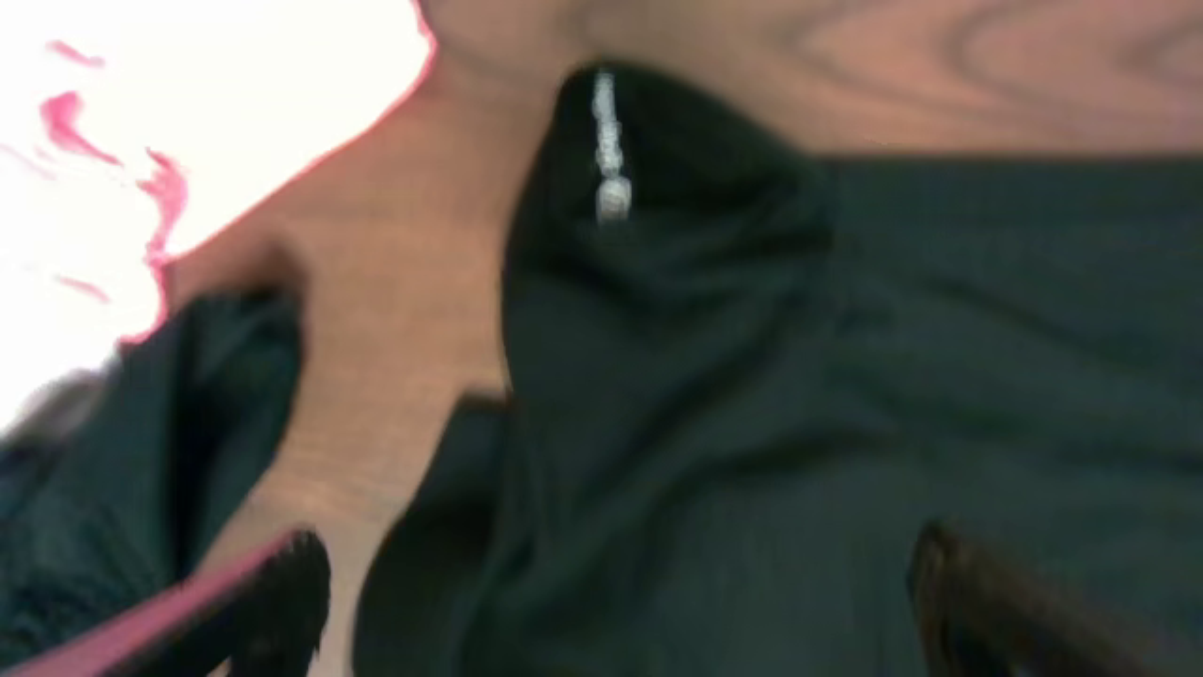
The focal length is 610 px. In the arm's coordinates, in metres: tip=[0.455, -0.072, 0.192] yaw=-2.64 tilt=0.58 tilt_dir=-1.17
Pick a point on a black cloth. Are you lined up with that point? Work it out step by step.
Black cloth: at (126, 489)
Where the gripper would land: (574, 460)
Offset right in the picture ≈ -0.169 m
Offset up in the picture ≈ -0.008 m
Picture right, in the arm's axes = (cos(yaw), sin(yaw)) = (cos(-2.64), sin(-2.64)) = (-0.877, -0.481)
Picture up, in the arm's axes = (-sin(yaw), cos(yaw)) = (0.481, -0.877)
Move = offset right × picture right + offset up × picture up = -0.169 × (-0.877, -0.481) + (-0.008) × (0.481, -0.877) = (0.144, 0.088) m
Target = tip + move = (0.455, -0.072) + (0.144, 0.088) = (0.599, 0.016) m
Length of the move = √(0.144² + 0.088²) = 0.169 m
Lined up (within 0.02 m)? 0.169 ≥ 0.02, so no
